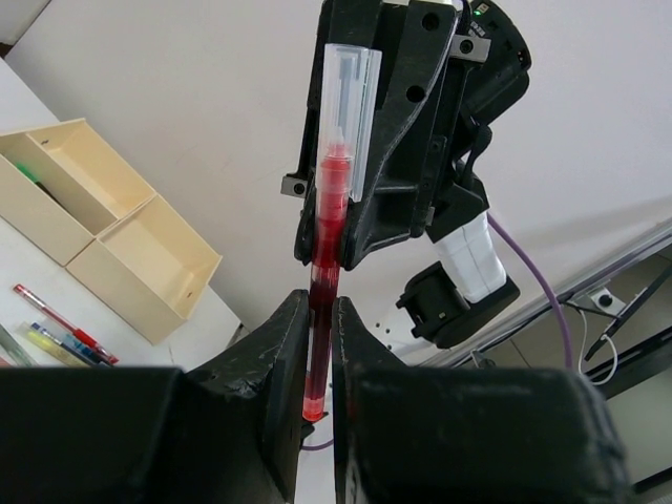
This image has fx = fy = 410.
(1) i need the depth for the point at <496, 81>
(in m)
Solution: 0.254 metres
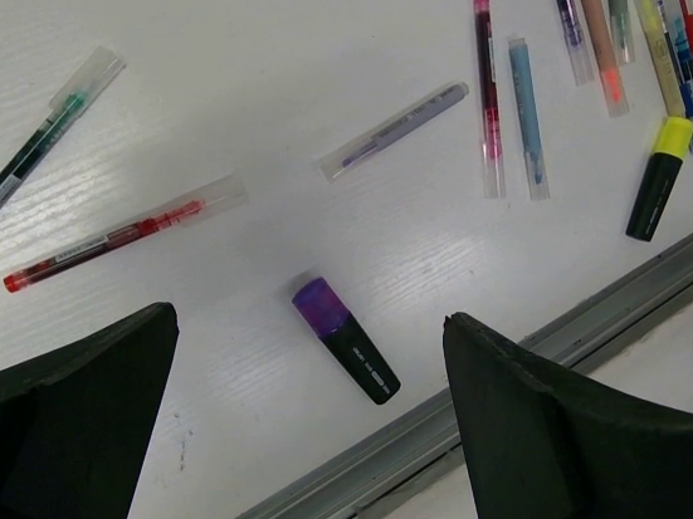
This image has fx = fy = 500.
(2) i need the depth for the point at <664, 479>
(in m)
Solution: 0.053 metres
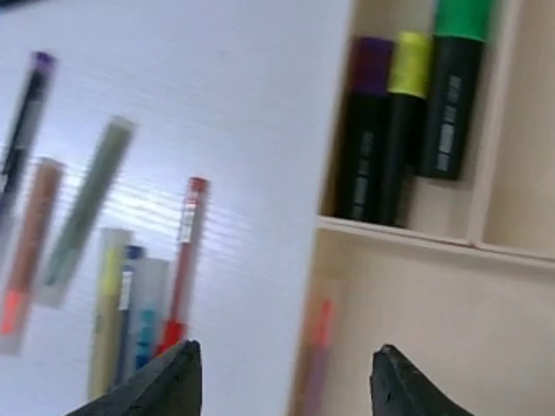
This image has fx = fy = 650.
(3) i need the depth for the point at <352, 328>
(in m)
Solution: 0.360 metres
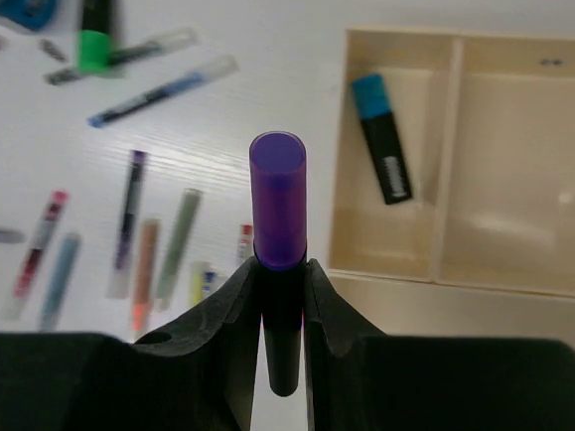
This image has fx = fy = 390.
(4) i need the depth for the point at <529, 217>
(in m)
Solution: 0.315 metres
